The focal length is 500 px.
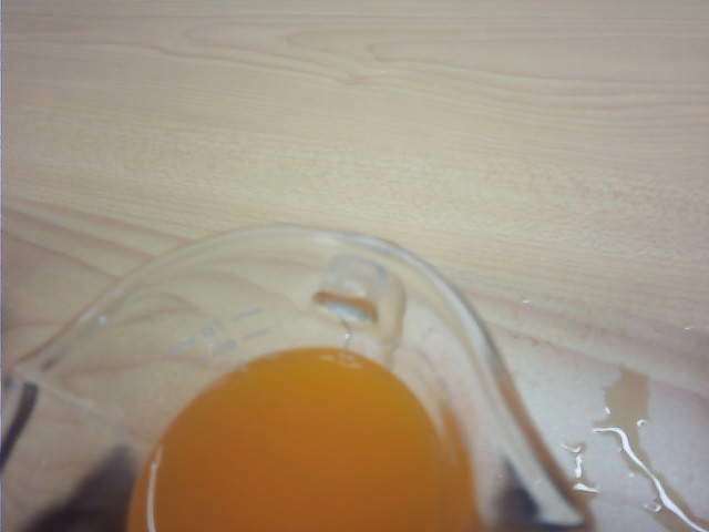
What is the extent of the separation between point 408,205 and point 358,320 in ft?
0.15

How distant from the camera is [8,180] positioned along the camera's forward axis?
209 mm

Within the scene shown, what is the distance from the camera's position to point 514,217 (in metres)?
0.16

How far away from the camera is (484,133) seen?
195 millimetres

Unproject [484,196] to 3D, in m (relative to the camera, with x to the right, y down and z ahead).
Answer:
(0.042, -0.023, 0.170)

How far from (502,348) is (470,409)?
1.8cm

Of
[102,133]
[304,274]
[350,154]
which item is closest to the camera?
[304,274]

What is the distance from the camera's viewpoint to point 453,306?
0.465 ft

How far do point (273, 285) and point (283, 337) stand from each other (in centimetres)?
1.8

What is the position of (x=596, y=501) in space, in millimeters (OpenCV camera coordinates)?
(48, 48, 103)

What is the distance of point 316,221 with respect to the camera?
17.1 centimetres

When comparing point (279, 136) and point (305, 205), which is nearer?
point (305, 205)

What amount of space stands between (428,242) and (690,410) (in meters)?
0.08

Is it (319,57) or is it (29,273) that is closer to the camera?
(29,273)

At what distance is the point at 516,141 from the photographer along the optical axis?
18.9cm

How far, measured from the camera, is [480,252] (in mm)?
153

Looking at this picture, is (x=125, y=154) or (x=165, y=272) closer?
(x=165, y=272)

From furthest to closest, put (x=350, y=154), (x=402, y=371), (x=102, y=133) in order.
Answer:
1. (x=102, y=133)
2. (x=350, y=154)
3. (x=402, y=371)

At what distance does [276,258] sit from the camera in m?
0.17

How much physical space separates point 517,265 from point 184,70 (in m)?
0.21

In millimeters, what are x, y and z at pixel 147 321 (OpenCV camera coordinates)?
(-65, 17, 154)

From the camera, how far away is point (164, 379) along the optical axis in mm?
147

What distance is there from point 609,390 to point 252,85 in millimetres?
203
